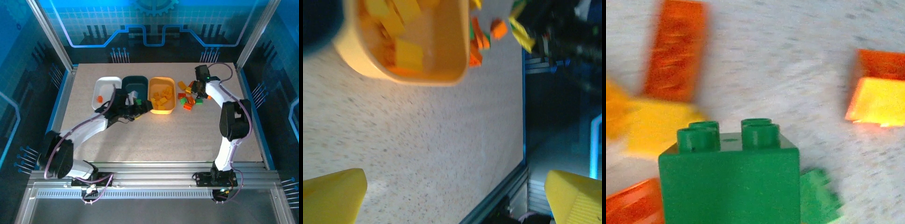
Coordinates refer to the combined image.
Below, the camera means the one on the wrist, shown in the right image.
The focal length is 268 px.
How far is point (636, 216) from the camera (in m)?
0.16
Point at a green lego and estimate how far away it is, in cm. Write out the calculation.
Pixel: (731, 202)
Edge pixels: (663, 208), (800, 207)
Apparent size = √((800 - 663)² + (208 - 207)²) = 137 px
Physical size ≈ 3.2 cm
Depth = focal length × physical size / apparent size = 268 × 3.2 / 137 = 6.3 cm
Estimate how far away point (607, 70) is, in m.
0.19
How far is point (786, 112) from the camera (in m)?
0.17
